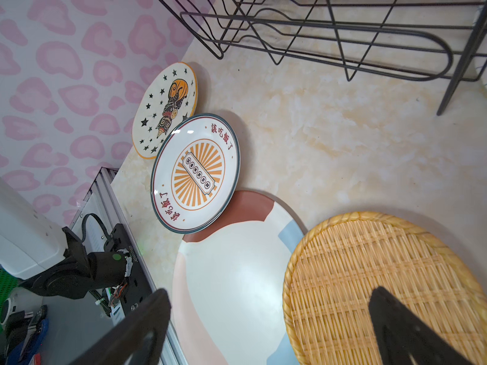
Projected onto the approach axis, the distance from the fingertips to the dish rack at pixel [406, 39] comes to 23.8 cm.
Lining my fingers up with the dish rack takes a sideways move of 17.5 cm to the right.
